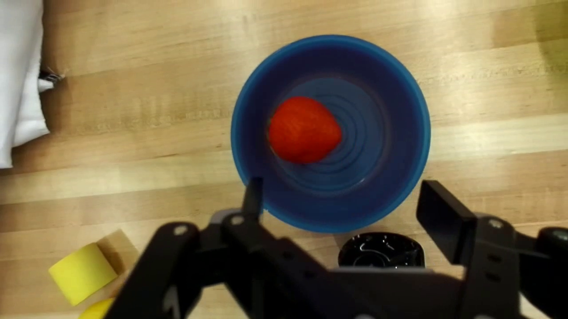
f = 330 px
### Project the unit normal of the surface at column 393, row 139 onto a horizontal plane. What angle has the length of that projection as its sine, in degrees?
73

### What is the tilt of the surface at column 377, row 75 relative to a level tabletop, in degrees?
73

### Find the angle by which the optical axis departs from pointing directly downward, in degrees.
10

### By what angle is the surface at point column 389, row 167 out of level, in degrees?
76

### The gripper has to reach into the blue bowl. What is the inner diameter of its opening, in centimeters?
11

